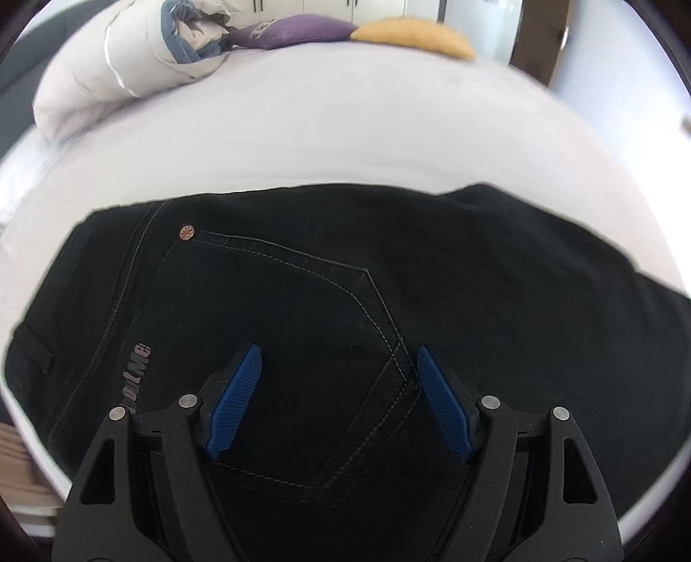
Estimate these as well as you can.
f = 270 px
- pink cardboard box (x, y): no pink cardboard box visible
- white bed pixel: (302, 129)
